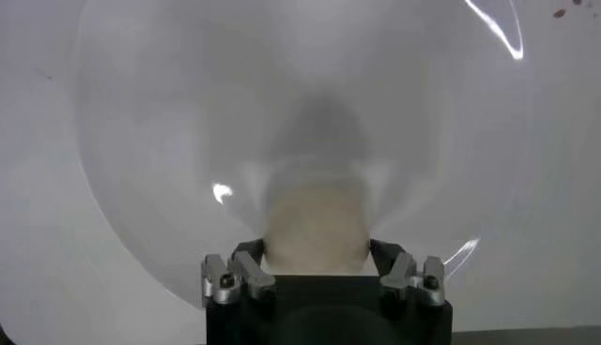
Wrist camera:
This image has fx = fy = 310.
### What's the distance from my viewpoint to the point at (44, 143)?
Somewhere near 22cm.

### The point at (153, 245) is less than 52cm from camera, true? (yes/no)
Yes.

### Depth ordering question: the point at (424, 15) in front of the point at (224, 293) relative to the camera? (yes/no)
No.

